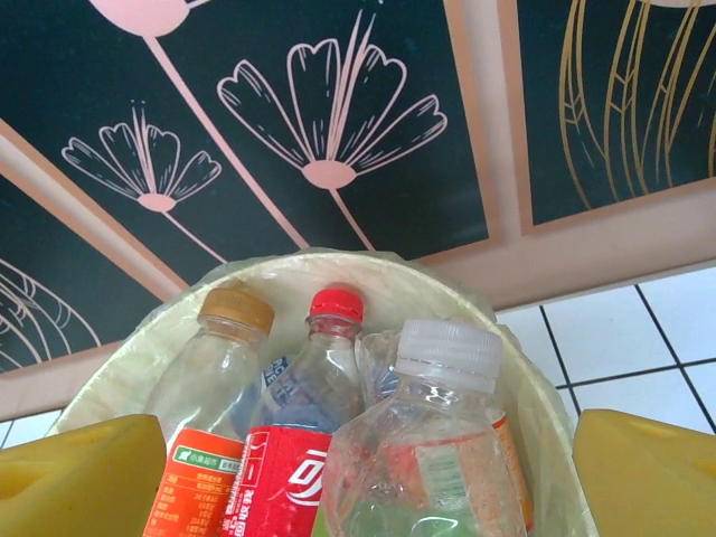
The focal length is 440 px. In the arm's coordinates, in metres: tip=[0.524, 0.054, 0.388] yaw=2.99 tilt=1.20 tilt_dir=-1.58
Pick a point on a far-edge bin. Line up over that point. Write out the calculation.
Far-edge bin: at (336, 264)
Where the gripper would land: (450, 523)
Gap right in the picture: about -0.042 m
Gap up in the picture: about 0.124 m
Picture right, in the arm's axes = (cos(yaw), sin(yaw)) = (cos(2.99), sin(2.99)) = (-0.989, 0.151)
Picture up, in the arm's axes = (-sin(yaw), cos(yaw)) = (-0.151, -0.989)
Move = gap right * picture right + gap up * picture up = -0.042 * (-0.989, 0.151) + 0.124 * (-0.151, -0.989) = (0.023, -0.129) m
Goal = tip + move = (0.524, 0.054) + (0.023, -0.129) = (0.547, -0.075) m
Length of the move = sqrt(0.023^2 + (-0.129)^2) = 0.131 m
Lined up already (within 0.02 m)? 0.131 >= 0.02, so no
